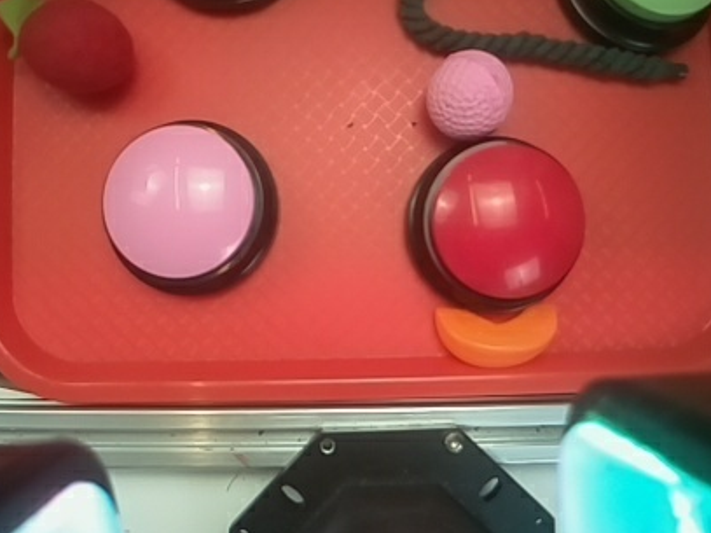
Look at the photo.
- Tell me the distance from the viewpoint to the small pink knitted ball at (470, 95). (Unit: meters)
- About 0.258 meters
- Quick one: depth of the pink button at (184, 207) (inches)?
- About 10.1 inches
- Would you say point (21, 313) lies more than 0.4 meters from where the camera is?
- No
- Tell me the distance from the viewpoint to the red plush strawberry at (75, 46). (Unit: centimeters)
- About 26.0 centimeters
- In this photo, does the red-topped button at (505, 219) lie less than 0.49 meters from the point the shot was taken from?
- Yes
